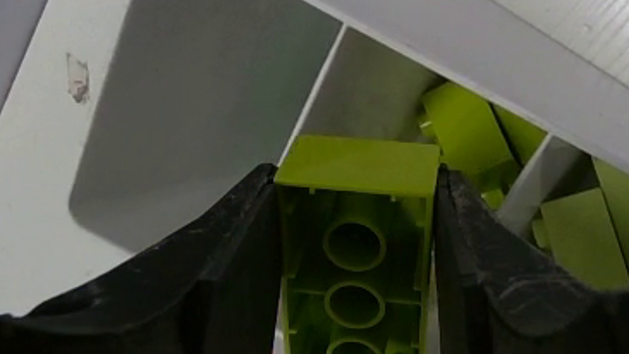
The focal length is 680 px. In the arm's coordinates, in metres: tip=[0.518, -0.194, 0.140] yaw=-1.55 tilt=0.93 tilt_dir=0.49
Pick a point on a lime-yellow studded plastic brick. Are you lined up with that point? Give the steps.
Lime-yellow studded plastic brick: pixel (354, 196)
Spot straight below the gripper: (361, 183)
Gap right in the picture ≈ 0.007 m
Gap up in the picture ≈ 0.001 m
Picture right, in the arm's axes = (cos(yaw), sin(yaw)) = (cos(-1.55), sin(-1.55)) = (0.021, -1.000)
Picture up, in the arm's axes = (-sin(yaw), cos(yaw)) = (1.000, 0.021)
Move = gap right × picture right + gap up × picture up = 0.007 × (0.021, -1.000) + 0.001 × (1.000, 0.021) = (0.001, -0.007) m
New position = tip + move = (0.518, -0.194) + (0.001, -0.007) = (0.519, -0.201) m
Length of the move = √(0.001² + (-0.007)²) = 0.007 m
Lined up (within 0.02 m)? 0.007 < 0.02, so yes
